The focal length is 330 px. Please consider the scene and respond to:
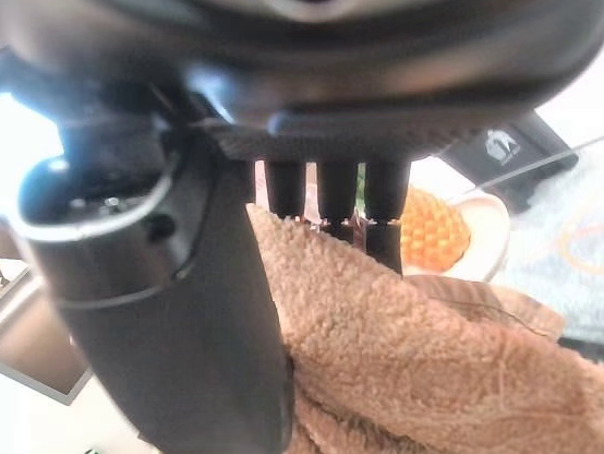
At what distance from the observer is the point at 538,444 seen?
8.4cm

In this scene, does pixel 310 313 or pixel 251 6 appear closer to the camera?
pixel 251 6

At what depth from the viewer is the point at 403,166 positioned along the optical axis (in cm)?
9.8

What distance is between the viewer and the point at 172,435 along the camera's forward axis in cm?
6.7

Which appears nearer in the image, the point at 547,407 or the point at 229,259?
the point at 229,259

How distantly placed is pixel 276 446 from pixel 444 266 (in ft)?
1.103

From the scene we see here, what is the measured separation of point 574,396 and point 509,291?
1.95 inches

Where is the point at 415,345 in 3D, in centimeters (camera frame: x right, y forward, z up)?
(2.8, 8.0, -2.9)

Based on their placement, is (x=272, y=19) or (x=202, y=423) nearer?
(x=272, y=19)

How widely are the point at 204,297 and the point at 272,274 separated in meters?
0.030

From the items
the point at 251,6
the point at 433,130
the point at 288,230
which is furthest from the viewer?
the point at 288,230

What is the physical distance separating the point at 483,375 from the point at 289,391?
0.050m

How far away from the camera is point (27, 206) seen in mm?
50

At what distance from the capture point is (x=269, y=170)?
0.115 m

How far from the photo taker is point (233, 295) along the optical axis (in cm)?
6.3

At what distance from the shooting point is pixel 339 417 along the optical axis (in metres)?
0.086

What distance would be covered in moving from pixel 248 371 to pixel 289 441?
0.028 metres

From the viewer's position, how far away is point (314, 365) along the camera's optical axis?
0.082 meters

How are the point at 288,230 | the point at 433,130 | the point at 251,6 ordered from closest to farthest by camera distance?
the point at 251,6, the point at 433,130, the point at 288,230

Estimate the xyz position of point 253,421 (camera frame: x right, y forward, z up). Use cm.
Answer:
(-1.1, 7.2, -4.4)

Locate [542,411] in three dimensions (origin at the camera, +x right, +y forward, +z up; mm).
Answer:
(65, 86, -50)

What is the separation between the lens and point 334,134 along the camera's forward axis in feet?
0.205
